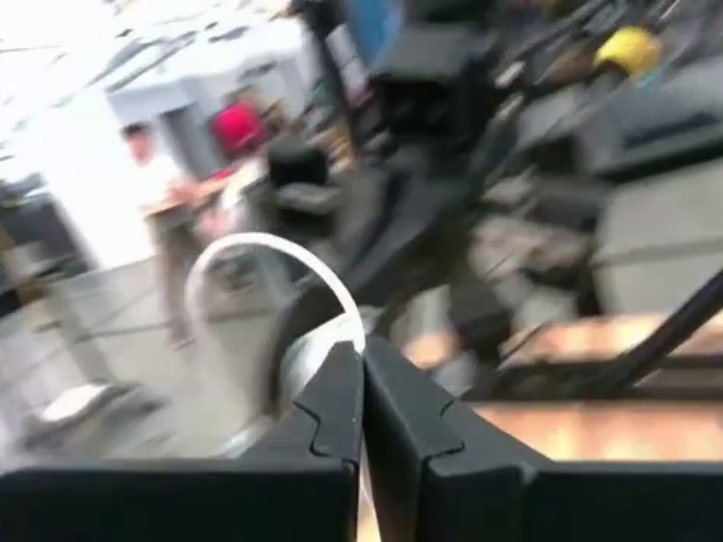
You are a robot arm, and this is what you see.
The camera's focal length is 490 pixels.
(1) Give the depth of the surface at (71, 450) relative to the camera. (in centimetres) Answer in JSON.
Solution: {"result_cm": 256.5}
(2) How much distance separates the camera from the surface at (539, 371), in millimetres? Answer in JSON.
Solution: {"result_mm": 654}
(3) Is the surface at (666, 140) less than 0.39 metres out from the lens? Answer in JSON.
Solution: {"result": false}
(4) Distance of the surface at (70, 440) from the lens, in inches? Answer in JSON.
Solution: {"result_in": 101.3}
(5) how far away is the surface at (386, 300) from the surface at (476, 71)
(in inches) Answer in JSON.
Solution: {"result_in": 4.3}
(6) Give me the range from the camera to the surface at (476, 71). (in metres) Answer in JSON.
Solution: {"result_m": 0.222}
